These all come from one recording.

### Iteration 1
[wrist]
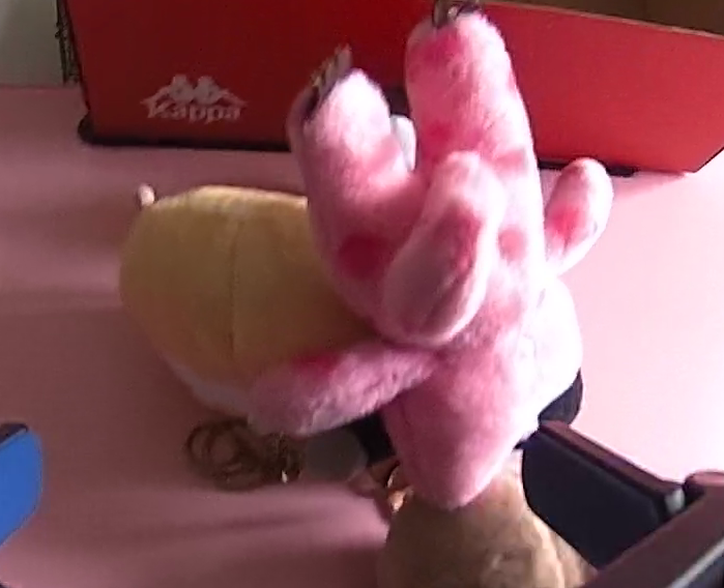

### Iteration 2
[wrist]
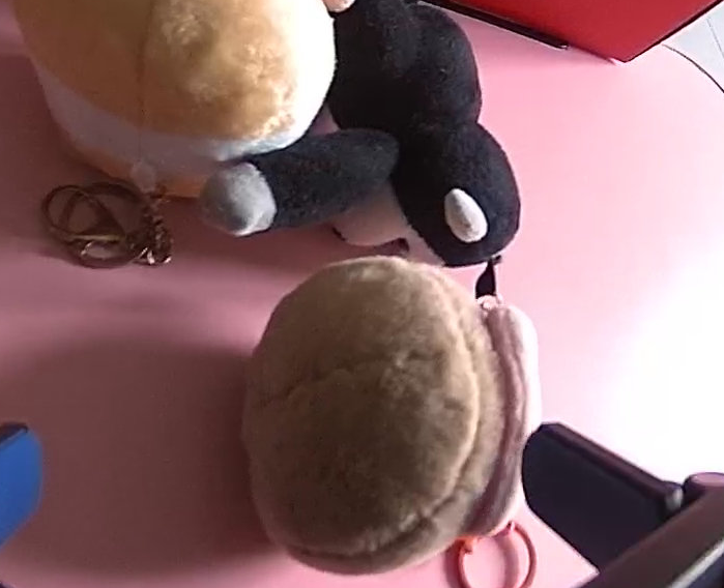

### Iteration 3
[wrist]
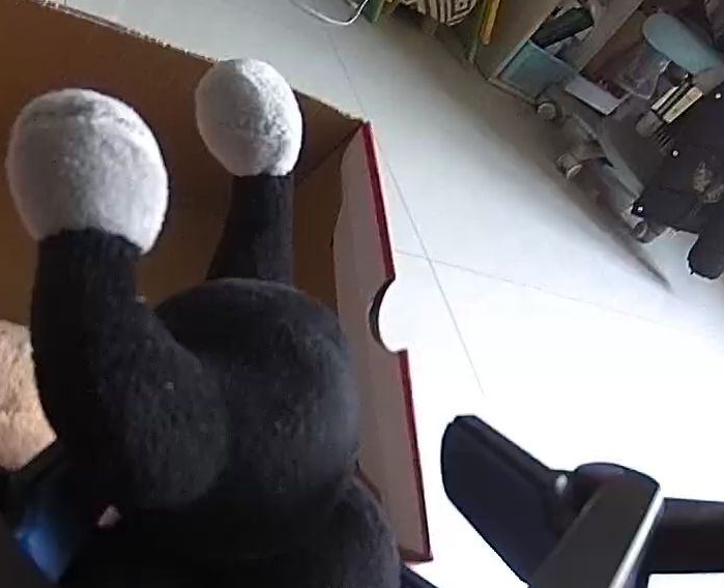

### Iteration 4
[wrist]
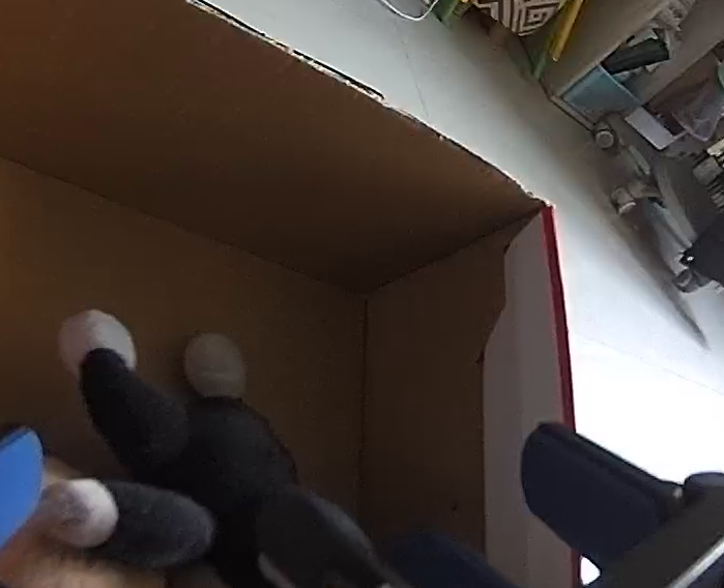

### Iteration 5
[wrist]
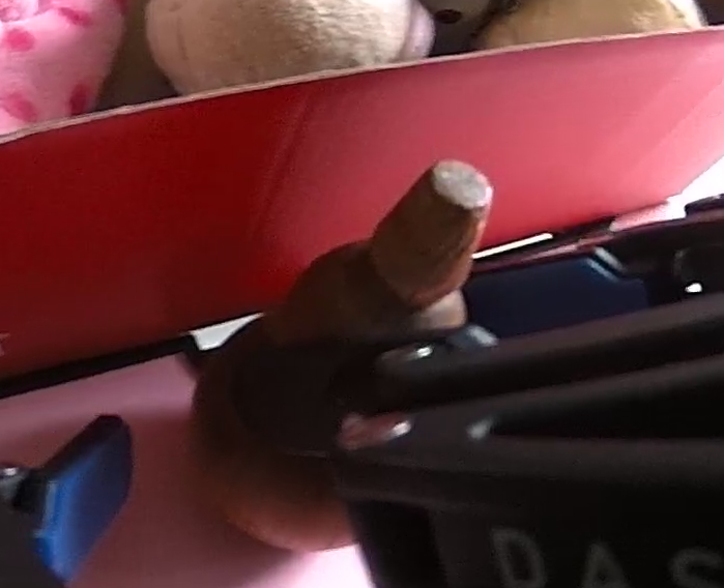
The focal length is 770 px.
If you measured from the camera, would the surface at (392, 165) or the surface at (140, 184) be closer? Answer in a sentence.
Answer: The surface at (140, 184) is nearer the lens.
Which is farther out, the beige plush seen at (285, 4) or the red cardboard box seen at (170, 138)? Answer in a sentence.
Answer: The beige plush is farther.
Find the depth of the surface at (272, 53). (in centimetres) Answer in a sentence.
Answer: The depth is 17.8 cm.
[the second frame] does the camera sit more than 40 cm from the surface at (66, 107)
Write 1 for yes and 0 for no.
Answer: 0
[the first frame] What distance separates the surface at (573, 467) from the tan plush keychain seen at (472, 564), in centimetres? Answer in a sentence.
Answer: That's roughly 9.7 cm.
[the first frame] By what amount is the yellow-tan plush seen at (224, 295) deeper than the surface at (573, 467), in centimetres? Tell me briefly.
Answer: Estimated 8.6 cm.
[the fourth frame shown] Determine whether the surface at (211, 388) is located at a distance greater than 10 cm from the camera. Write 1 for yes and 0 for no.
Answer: 1
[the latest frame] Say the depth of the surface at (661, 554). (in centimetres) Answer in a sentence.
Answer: The depth is 4.7 cm.
